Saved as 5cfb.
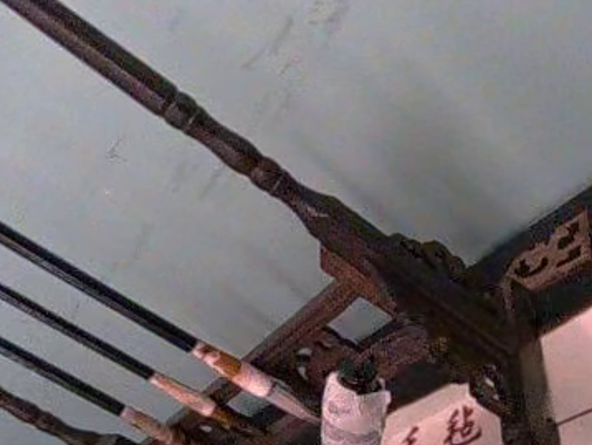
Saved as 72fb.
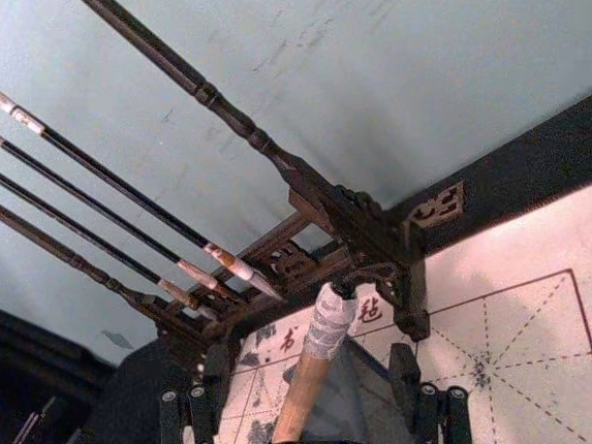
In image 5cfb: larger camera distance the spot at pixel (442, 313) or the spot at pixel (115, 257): The spot at pixel (115, 257)
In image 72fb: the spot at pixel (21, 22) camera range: 356 mm
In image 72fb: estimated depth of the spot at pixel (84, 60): 370 mm
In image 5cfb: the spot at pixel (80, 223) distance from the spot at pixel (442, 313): 283 mm
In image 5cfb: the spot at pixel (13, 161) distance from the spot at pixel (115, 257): 93 mm
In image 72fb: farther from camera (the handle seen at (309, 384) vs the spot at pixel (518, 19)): The spot at pixel (518, 19)
